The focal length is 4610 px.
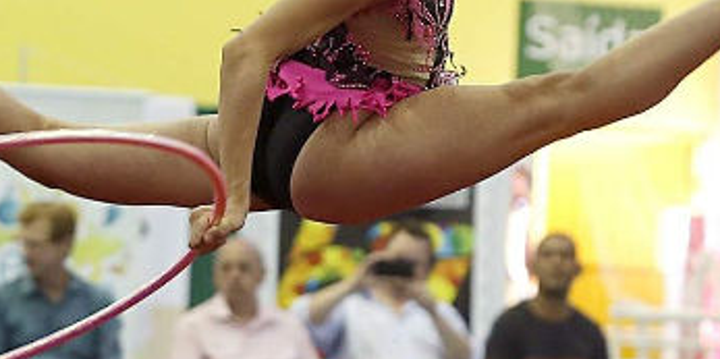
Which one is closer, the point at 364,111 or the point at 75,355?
the point at 364,111

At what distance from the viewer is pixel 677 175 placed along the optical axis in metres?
27.9

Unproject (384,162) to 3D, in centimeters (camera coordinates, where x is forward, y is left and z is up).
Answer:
(831, -4, 3)

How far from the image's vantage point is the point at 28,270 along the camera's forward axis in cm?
1730

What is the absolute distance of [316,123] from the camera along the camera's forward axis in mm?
8464

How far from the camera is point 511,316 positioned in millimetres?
17959

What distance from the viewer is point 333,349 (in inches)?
701

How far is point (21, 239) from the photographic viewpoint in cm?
1663

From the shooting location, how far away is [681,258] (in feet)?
88.4

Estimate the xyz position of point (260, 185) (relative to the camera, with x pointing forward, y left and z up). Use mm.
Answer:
(8627, 186, -12)

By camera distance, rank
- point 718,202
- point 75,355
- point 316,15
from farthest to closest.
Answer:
point 718,202 > point 75,355 > point 316,15

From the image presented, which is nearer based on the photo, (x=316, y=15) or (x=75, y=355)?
(x=316, y=15)

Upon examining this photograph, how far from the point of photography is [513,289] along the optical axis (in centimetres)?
2626

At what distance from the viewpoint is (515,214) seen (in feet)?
86.9

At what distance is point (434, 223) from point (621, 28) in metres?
6.15

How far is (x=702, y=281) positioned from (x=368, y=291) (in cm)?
797

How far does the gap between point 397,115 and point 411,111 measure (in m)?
0.03

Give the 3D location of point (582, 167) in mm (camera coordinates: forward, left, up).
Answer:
(26969, -1295, 73)

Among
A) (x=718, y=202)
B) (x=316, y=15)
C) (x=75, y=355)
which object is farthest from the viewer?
(x=718, y=202)

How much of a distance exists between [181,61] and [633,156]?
10.7 feet

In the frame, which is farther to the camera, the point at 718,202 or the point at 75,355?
the point at 718,202

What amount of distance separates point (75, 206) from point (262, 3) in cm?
827

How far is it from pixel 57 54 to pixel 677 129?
14.8ft
